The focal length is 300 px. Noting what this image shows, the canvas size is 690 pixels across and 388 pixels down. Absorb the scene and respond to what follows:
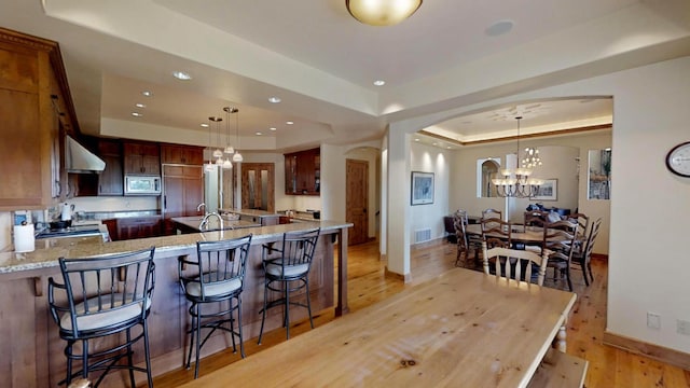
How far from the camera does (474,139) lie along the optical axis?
7641 millimetres

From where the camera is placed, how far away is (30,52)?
2.09 m

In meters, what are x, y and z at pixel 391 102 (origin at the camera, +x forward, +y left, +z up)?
(4.02, -0.64, 1.24)

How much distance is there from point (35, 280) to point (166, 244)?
0.73 m

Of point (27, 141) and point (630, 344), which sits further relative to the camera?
point (630, 344)

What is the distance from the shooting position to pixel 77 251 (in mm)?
2031

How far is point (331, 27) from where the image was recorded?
8.23 ft

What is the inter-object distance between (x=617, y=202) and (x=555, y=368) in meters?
1.98

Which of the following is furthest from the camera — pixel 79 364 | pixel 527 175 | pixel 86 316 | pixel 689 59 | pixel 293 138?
pixel 293 138

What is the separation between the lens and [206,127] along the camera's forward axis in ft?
21.2

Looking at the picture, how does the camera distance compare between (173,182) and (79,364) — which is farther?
(173,182)

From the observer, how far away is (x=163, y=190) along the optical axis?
6445mm

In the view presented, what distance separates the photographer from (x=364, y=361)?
111cm

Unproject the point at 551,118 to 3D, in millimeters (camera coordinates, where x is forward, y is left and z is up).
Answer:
(5633, -3932, 1447)

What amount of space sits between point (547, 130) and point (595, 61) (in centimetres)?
453

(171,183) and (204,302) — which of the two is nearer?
(204,302)

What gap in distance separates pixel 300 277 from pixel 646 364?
3.05m

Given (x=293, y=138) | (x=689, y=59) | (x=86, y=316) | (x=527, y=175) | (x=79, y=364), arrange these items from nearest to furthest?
1. (x=86, y=316)
2. (x=79, y=364)
3. (x=689, y=59)
4. (x=527, y=175)
5. (x=293, y=138)

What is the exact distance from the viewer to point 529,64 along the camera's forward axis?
2797mm

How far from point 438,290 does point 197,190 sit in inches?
253

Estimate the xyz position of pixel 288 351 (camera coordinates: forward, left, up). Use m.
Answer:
(1.18, 0.23, -0.63)

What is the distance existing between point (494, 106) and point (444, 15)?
159cm

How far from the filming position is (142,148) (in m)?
6.25
